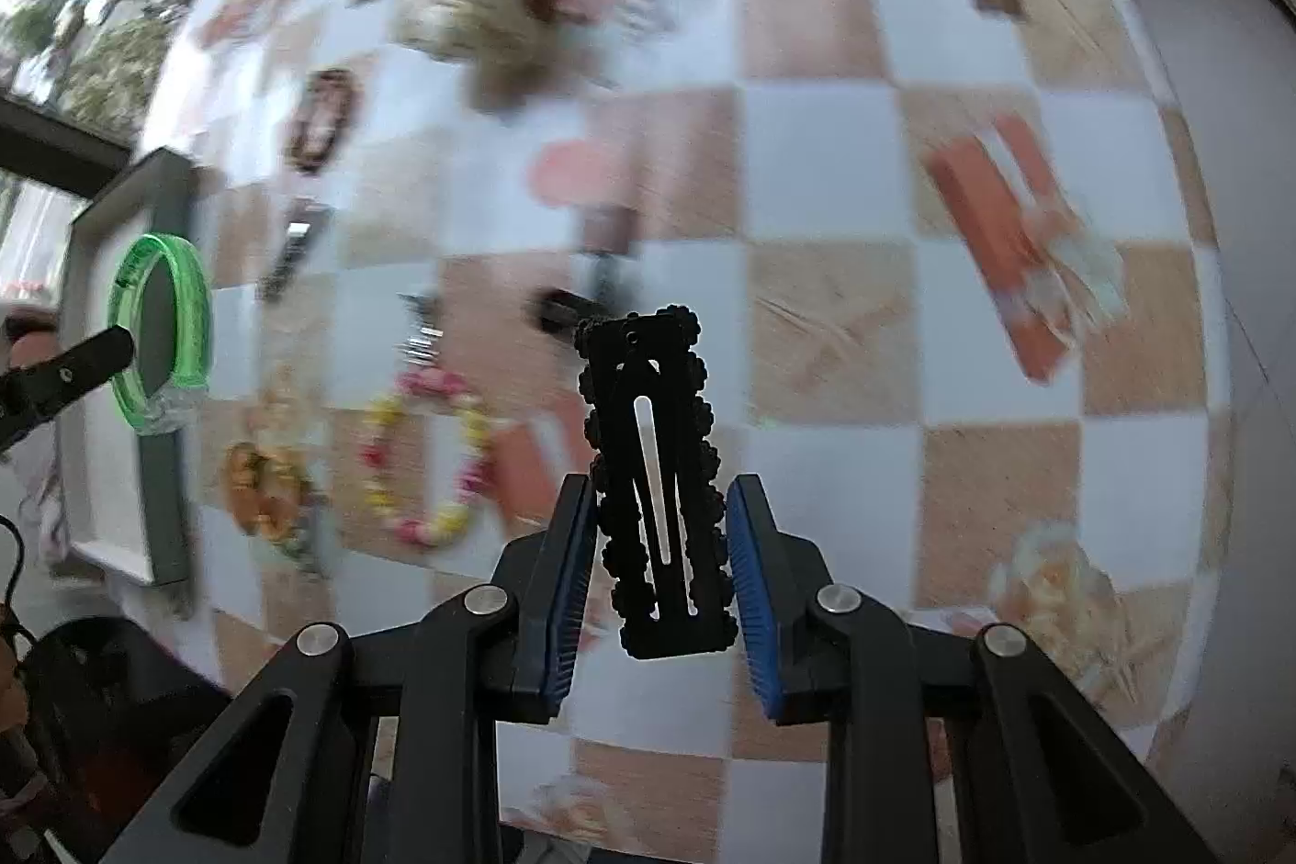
For the black hair clip at (635, 357), the width is 2.6 cm.
